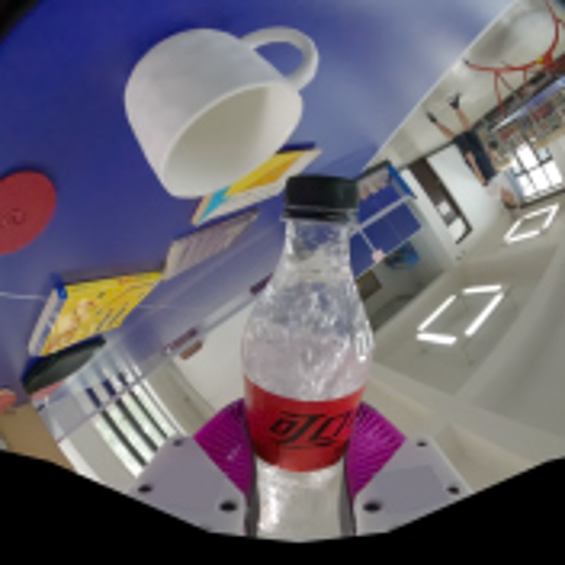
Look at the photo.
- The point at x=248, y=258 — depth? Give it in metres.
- About 1.031 metres.
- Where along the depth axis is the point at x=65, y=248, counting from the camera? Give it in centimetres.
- About 23.3 centimetres.
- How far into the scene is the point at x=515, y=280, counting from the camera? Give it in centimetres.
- About 456.1 centimetres.
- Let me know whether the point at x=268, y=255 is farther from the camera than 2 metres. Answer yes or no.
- No.
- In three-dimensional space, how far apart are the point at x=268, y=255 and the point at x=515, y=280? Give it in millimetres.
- About 6133 millimetres.
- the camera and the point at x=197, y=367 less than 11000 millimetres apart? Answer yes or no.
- Yes.
